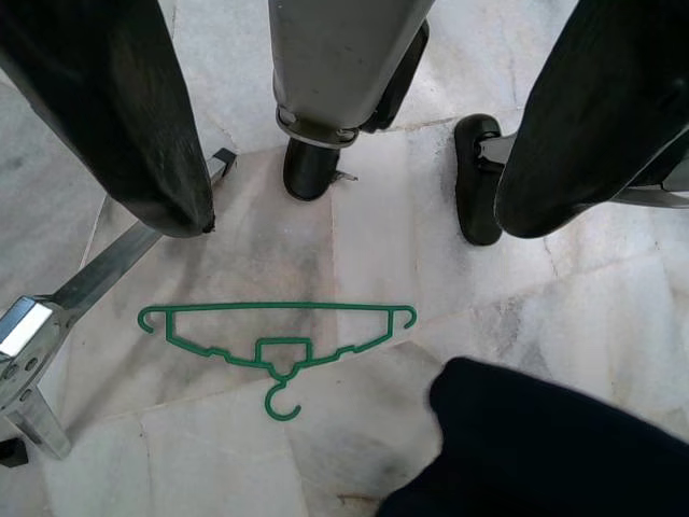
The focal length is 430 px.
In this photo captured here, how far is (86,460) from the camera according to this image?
53.6 cm

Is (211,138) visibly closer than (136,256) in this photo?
No

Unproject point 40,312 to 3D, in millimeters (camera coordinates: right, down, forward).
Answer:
(-171, 26, 240)

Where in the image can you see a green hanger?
(275,335)

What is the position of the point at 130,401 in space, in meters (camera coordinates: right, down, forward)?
(-0.274, 0.173, 0.546)

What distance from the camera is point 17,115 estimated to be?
51.8 centimetres

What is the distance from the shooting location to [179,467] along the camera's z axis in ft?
1.82

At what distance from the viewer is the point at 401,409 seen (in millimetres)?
603

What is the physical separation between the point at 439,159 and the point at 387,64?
454 mm

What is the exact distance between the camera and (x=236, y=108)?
566 mm

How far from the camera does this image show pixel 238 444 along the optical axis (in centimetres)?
56.8

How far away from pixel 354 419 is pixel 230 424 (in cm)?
16.7

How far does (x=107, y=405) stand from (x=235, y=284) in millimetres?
220

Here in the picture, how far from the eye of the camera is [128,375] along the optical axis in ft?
1.79

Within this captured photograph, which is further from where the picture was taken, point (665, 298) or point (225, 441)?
point (665, 298)

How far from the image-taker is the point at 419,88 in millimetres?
609

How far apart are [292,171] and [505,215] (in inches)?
18.95

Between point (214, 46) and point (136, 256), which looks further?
point (214, 46)
